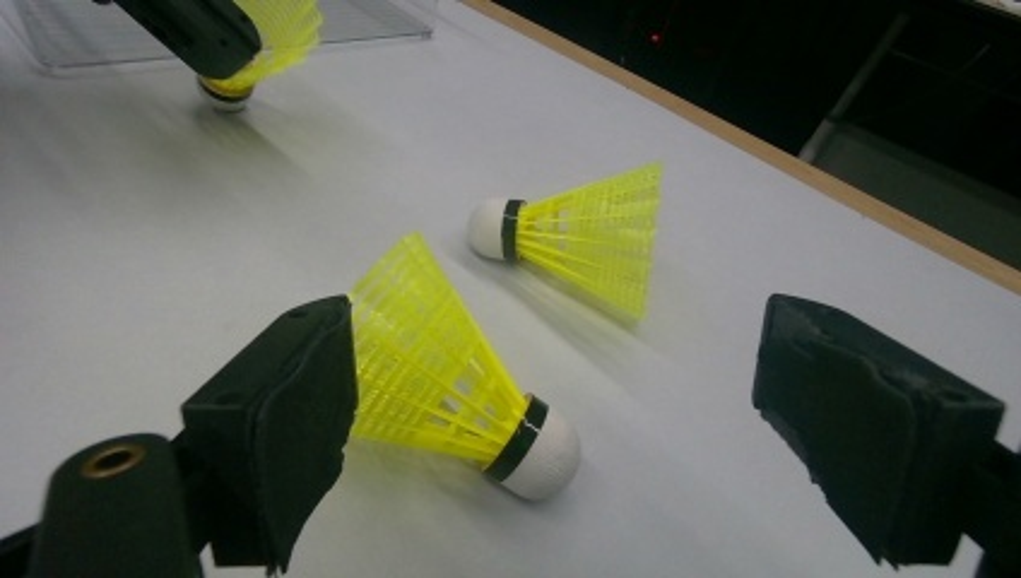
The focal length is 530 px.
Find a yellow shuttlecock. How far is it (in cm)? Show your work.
Position in the image: (444, 403)
Edges: (385, 441), (494, 354)
Size in the image = sqrt((494 - 385)**2 + (441 - 354)**2) = 139 px
Physical size ~ 3.7 cm
Distance from the camera = focal length * physical size / size in the image = 530 * 3.7 / 139 = 14.1 cm
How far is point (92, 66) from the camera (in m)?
0.279
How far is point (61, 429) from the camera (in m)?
0.145
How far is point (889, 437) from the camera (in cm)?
6.5
